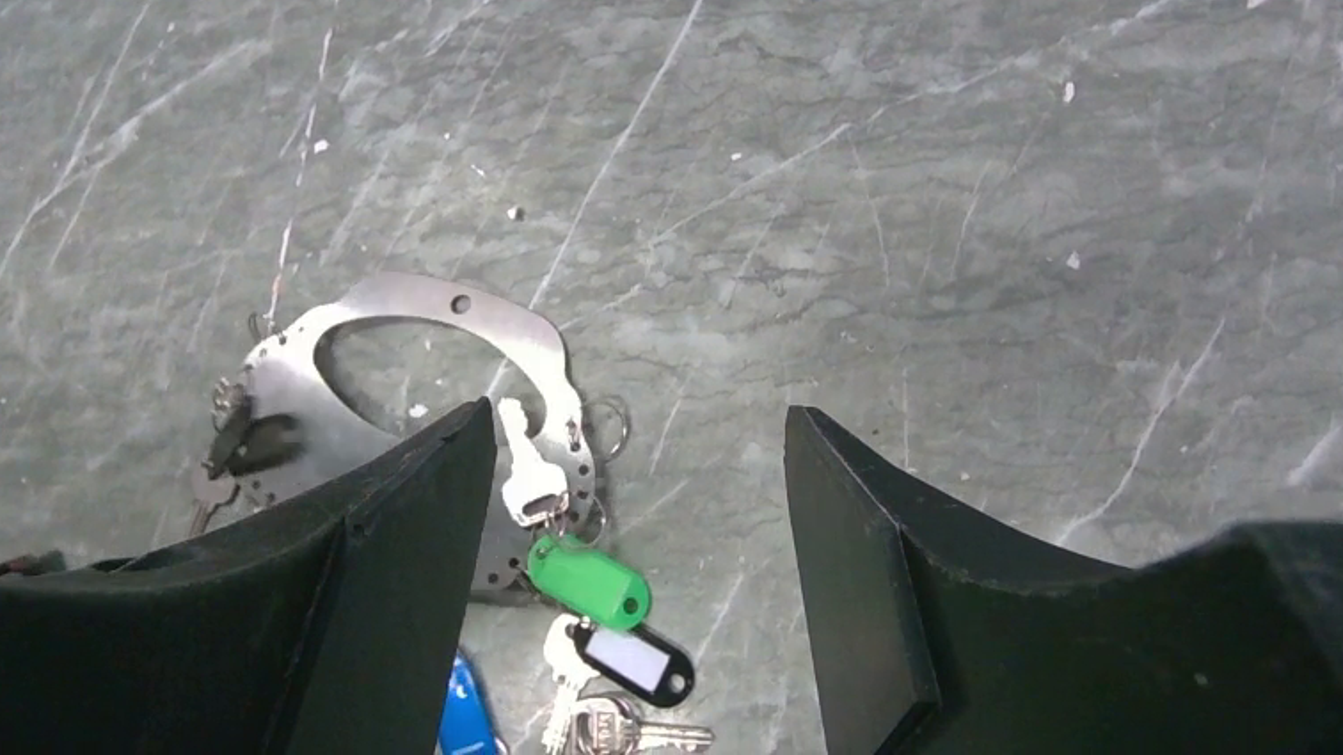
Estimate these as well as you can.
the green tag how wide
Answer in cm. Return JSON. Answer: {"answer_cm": 2.3}
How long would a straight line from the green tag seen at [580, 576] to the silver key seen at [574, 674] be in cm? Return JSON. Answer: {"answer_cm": 4.2}
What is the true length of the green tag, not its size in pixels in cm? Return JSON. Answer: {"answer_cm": 4.9}
